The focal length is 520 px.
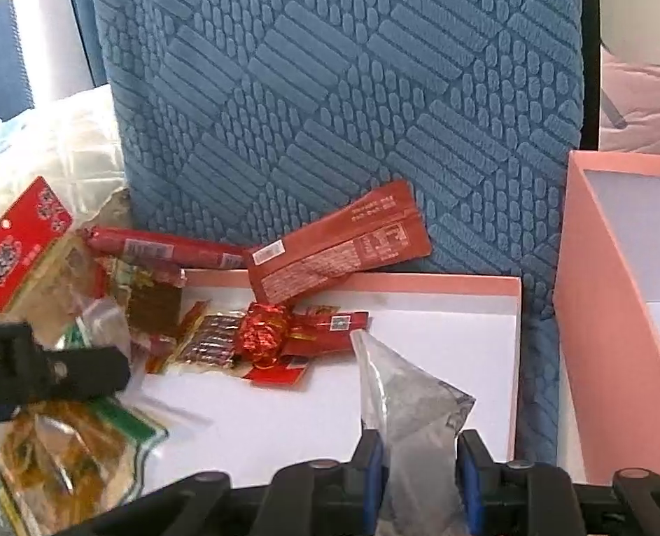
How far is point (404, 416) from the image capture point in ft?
0.42

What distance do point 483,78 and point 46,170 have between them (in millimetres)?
371

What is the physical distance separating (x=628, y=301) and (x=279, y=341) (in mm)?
252

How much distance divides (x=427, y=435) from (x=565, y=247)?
0.24 m

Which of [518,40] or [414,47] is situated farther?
[414,47]

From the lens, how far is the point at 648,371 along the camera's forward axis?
0.503 feet

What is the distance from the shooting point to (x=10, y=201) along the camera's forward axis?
0.38 meters

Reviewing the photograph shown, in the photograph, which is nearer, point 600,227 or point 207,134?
point 600,227

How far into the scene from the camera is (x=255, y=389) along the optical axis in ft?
1.18

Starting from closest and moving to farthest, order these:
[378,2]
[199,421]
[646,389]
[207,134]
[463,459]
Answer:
[463,459]
[646,389]
[378,2]
[199,421]
[207,134]

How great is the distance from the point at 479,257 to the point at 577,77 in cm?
14.7

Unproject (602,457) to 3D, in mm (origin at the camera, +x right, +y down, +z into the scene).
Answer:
(125, 87, 206)

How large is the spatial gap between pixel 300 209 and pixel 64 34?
212.8 centimetres

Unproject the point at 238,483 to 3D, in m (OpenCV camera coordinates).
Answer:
(-0.059, 0.129, 0.295)

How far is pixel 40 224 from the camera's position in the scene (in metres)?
0.35

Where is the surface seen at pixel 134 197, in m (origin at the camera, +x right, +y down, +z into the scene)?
(-0.170, -0.062, 0.427)

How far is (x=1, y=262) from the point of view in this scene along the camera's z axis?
31.1 cm

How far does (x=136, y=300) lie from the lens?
1.315 ft

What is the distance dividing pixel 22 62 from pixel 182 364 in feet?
5.31

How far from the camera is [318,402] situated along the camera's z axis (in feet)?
1.11

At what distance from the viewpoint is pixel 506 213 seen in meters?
0.34

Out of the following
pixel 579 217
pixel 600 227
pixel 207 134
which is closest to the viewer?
pixel 600 227

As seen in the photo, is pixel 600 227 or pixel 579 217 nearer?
pixel 600 227
